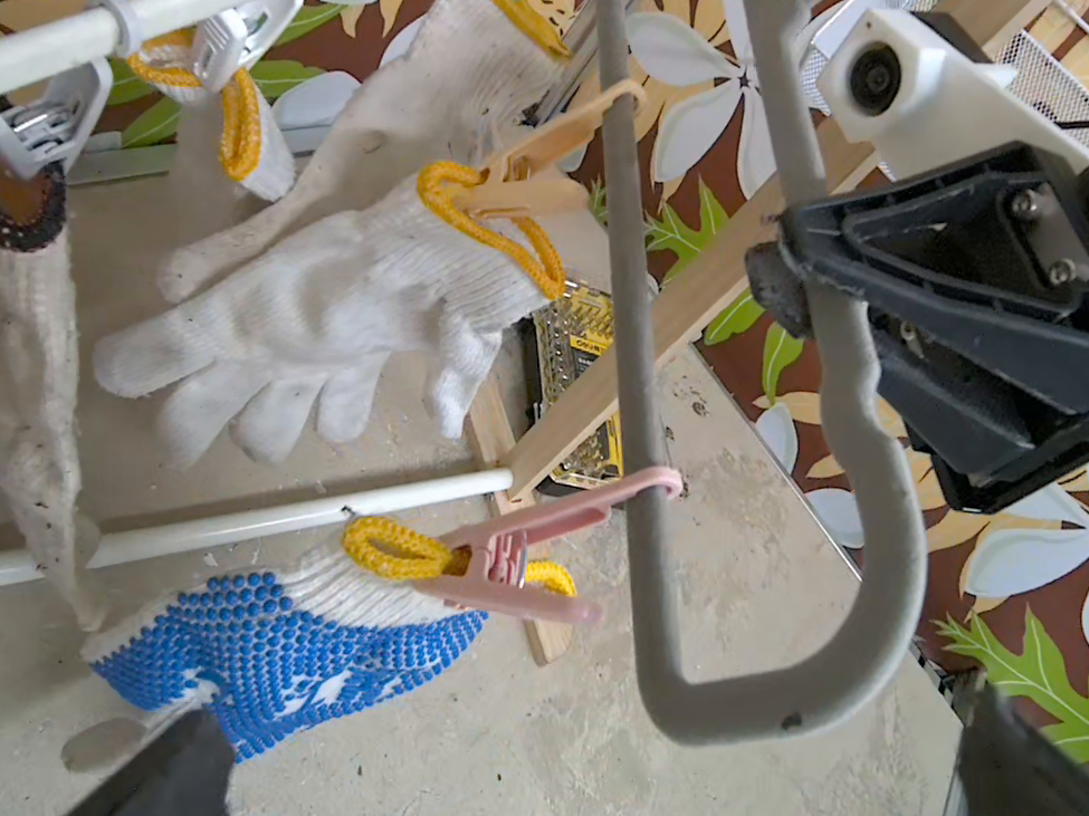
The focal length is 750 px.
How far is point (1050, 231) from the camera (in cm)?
18.3
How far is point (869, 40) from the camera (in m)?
0.242
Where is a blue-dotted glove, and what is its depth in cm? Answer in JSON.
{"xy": [288, 651], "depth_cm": 26.1}
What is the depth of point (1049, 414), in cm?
18.1
